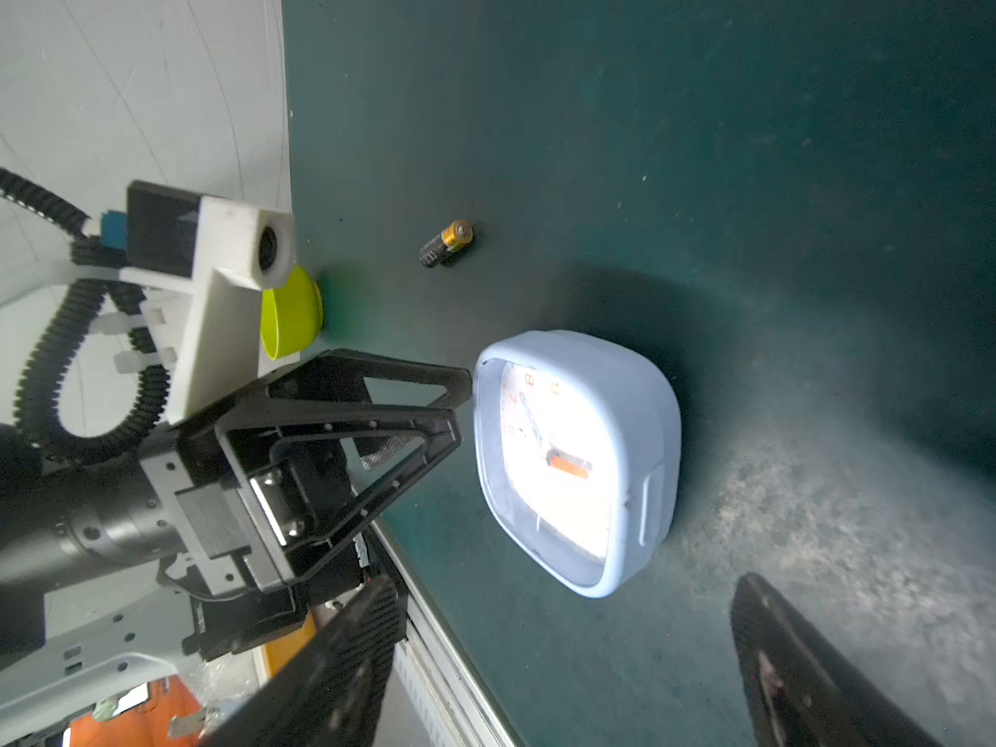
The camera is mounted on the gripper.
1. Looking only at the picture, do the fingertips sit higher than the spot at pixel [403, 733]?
Yes.
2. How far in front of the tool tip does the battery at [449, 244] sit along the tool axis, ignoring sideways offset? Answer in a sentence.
Depth-wise, along the approach, the battery at [449, 244] lies in front of the fingers by 20.0 centimeters.
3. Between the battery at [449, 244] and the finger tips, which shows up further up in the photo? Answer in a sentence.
The battery at [449, 244] is further up in the photo.
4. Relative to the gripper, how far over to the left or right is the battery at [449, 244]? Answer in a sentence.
The left-right offset of the battery at [449, 244] with respect to the end effector is 6.6 centimeters to the left.
